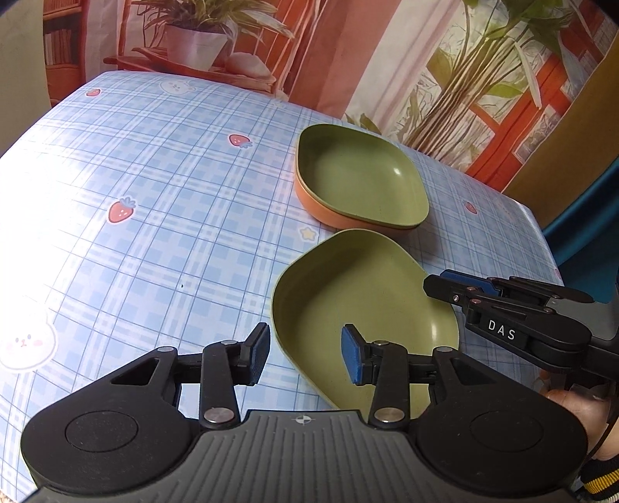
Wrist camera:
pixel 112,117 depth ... 26 cm
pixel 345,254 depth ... 22 cm
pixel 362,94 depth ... 44 cm
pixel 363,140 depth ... 32 cm
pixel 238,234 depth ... 23 cm
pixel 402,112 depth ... 45 cm
